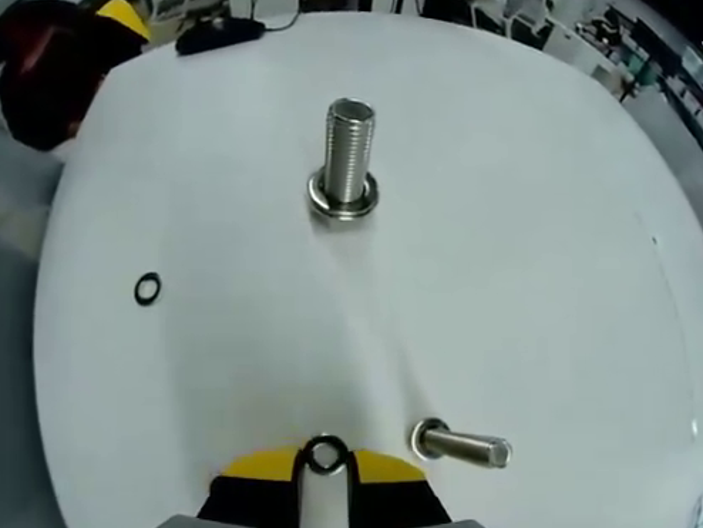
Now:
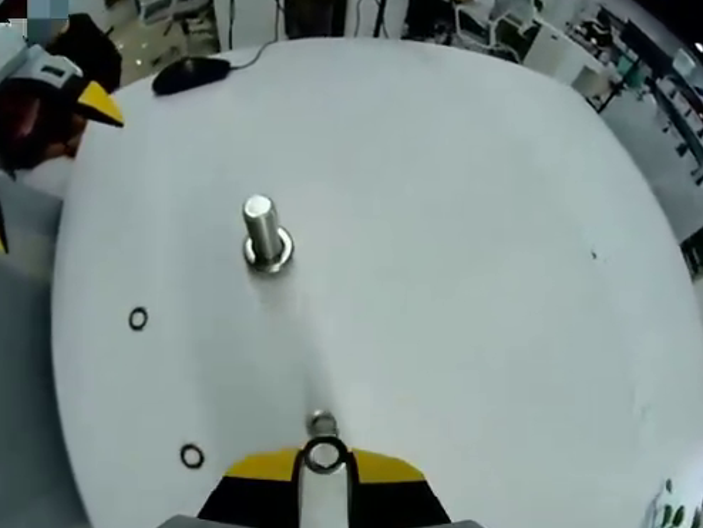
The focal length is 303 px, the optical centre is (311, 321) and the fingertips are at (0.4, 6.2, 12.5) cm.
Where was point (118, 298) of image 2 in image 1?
[123, 265]
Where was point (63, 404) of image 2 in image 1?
[40, 394]
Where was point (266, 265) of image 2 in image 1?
[339, 210]
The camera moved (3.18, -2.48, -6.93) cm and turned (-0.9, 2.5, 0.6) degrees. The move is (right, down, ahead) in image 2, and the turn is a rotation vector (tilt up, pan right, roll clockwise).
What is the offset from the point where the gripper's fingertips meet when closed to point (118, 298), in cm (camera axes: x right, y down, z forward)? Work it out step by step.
Match in image 1: (123, 265)
Lens distortion: too large to triangulate
Depth: about 21.2 cm
Right of the camera: about -15.9 cm
Down from the camera: about -1.9 cm
Offset = (right, down, depth) - fingertips = (-15.9, -1.9, 21.2) - (0.4, 6.2, 12.5) = (-16.3, -8.1, 8.7) cm
Would closing now pinch that exact spot? no
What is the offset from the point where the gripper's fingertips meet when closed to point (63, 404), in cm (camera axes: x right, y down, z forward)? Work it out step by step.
Match in image 1: (40, 394)
Lens distortion: too large to triangulate
Depth: about 18.7 cm
Right of the camera: about -21.3 cm
Down from the camera: about 7.2 cm
Offset = (right, down, depth) - fingertips = (-21.3, 7.2, 18.7) - (0.4, 6.2, 12.5) = (-21.7, 1.0, 6.2) cm
Would closing now pinch that exact spot? no
